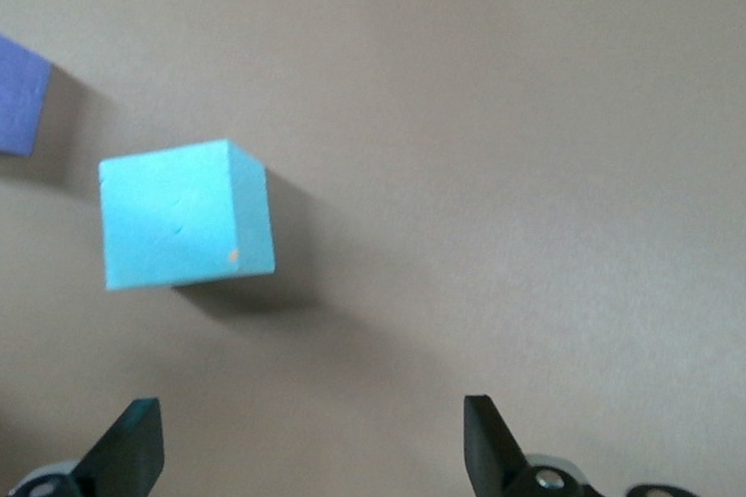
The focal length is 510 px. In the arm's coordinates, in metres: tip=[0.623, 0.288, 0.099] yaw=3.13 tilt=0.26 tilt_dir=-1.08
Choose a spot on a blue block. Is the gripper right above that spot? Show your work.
Blue block: pixel (187, 220)
Where the gripper would land: (351, 354)
Offset right in the picture: about -0.064 m
Offset up in the picture: about 0.065 m
Picture right, in the arm's axes = (cos(yaw), sin(yaw)) = (cos(3.13), sin(3.13)) = (-1.000, 0.012)
Picture up, in the arm's axes = (-sin(yaw), cos(yaw)) = (-0.012, -1.000)
Move = offset right * picture right + offset up * picture up = -0.064 * (-1.000, 0.012) + 0.065 * (-0.012, -1.000) = (0.063, -0.066) m
Goal = tip + move = (0.623, 0.288) + (0.063, -0.066) = (0.686, 0.222) m
Length of the move = sqrt(0.063^2 + (-0.066)^2) = 0.091 m
Lined up (within 0.02 m)? 0.091 >= 0.02, so no
